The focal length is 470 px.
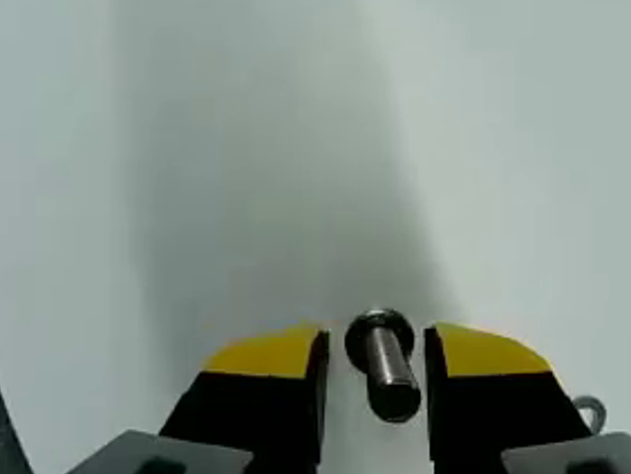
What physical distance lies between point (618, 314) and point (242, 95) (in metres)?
0.15

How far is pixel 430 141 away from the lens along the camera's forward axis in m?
0.15

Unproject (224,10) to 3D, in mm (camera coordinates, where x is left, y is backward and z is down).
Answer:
(34, -153, -79)

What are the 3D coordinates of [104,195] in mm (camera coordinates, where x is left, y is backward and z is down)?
(75, -155, -11)

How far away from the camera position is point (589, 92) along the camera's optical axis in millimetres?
143

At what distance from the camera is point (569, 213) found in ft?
0.47

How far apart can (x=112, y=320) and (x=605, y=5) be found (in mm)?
218

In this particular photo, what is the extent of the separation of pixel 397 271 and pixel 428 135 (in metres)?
0.04

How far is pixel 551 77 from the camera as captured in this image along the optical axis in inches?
5.67

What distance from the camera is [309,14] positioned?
0.494ft

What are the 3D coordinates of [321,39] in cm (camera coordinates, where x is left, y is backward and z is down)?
(-0.1, -15.0, -6.7)

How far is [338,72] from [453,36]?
4.2 centimetres

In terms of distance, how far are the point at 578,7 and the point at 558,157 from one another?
0.201ft

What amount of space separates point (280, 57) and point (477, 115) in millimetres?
70

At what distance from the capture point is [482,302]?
146 mm

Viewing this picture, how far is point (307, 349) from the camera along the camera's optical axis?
0.334ft

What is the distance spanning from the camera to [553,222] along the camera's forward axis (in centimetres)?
14.4

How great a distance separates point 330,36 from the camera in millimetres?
150
